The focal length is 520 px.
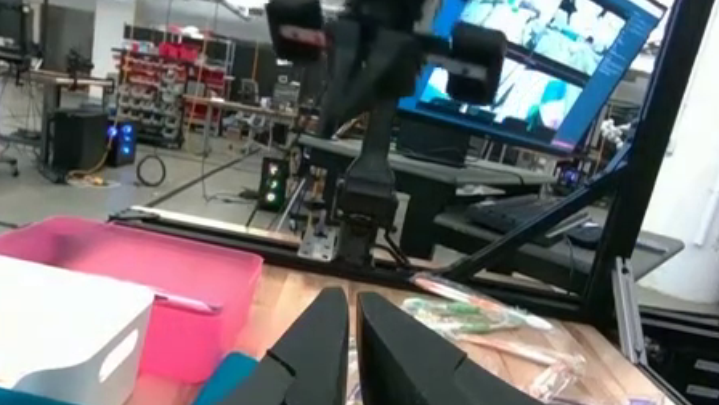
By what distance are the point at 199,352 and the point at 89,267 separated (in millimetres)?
204

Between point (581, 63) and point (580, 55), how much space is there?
1.3 centimetres

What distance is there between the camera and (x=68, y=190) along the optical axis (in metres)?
2.873

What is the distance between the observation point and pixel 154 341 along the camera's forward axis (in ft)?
1.249

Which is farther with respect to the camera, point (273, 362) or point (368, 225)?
point (368, 225)

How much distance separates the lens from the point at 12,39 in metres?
3.229

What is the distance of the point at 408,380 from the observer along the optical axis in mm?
71

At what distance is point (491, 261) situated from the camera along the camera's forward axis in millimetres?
645

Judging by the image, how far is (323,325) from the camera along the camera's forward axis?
0.283 feet

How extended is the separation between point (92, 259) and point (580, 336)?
52.4 cm

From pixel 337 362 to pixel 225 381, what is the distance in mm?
327

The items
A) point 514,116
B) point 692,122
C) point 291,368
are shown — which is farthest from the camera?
point 692,122

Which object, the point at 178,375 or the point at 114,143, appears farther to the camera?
the point at 114,143

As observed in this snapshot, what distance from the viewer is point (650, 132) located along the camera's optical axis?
64.1cm

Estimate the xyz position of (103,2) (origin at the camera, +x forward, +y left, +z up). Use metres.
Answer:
(4.116, 2.113, 1.649)

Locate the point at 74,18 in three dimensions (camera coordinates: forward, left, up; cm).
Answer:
(401.2, 230.9, 149.0)

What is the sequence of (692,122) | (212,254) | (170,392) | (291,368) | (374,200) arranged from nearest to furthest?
1. (291,368)
2. (170,392)
3. (212,254)
4. (374,200)
5. (692,122)

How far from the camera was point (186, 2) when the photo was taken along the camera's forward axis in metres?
4.175

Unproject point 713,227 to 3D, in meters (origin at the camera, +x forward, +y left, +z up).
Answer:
(3.048, -1.928, -0.142)

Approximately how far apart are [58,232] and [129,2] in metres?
4.293

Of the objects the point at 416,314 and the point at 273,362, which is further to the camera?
the point at 416,314

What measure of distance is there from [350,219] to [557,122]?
0.410m

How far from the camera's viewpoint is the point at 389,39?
1.232ft
